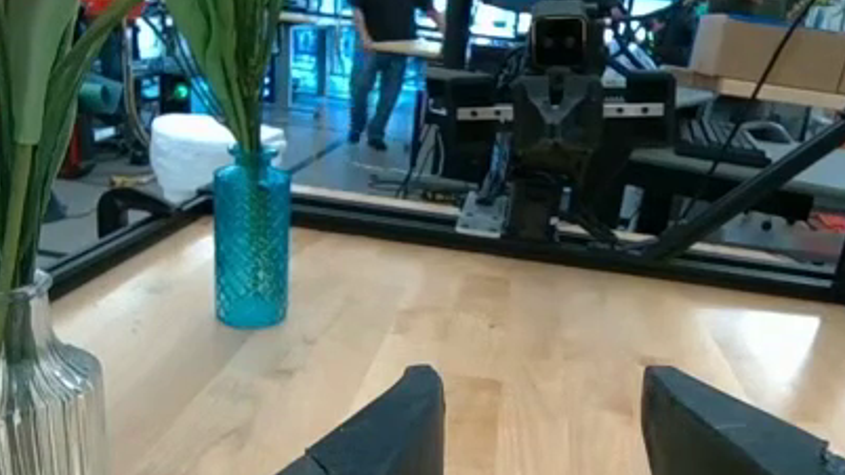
The left/right displacement of the blue vase located at (253, 240) relative to the tool tip is 0.18m to the left.
In camera coordinates, the blue vase located at (253, 240) has a depth of 0.50m.
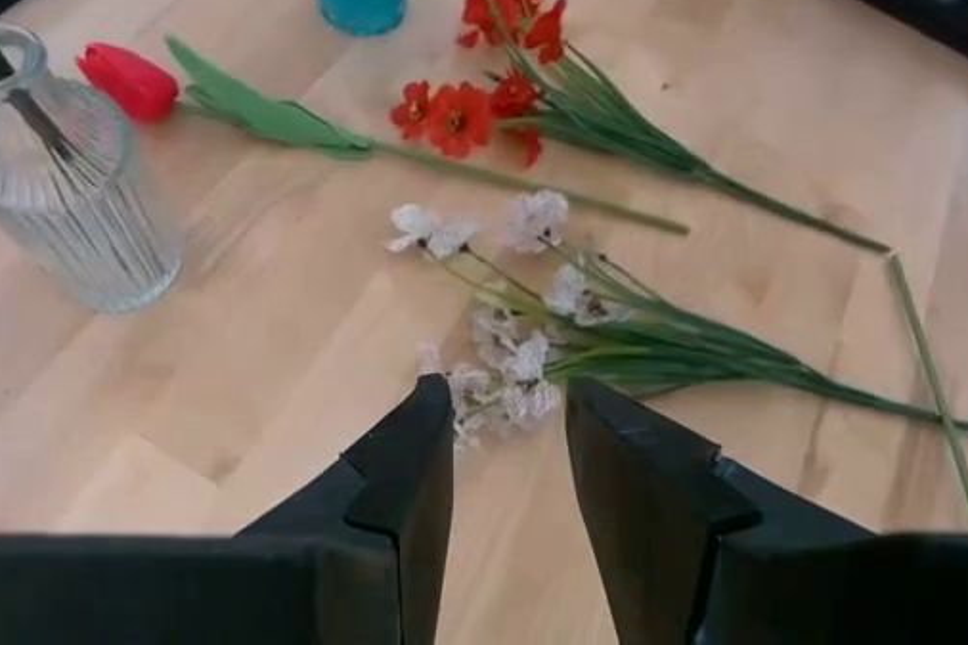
In camera coordinates, the white spray located at (532, 347) has a depth of 0.27m.
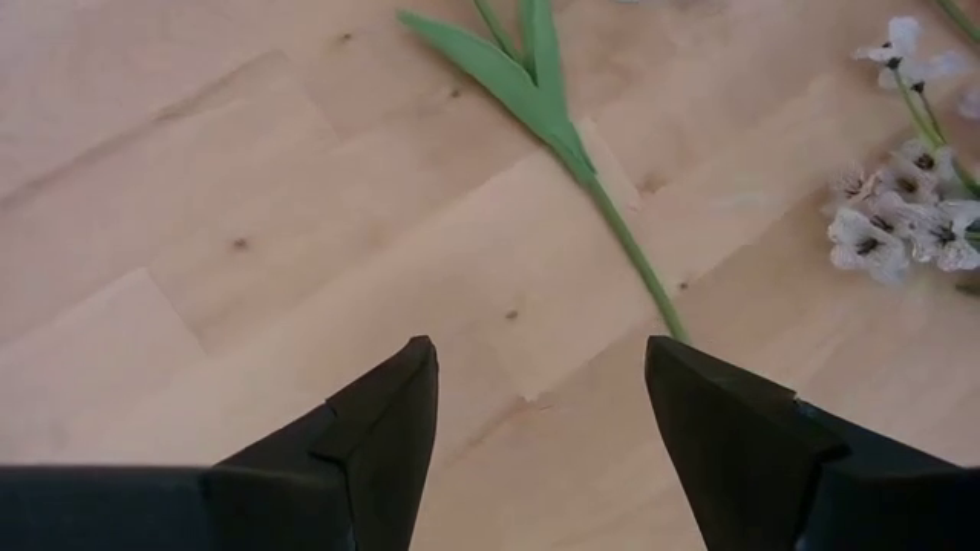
In camera coordinates, the green stem located at (614, 230) has a depth of 0.23m.
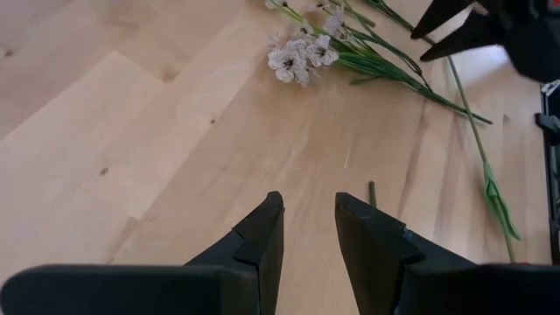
In camera coordinates, the white spray located at (297, 57) has a depth of 0.24m.
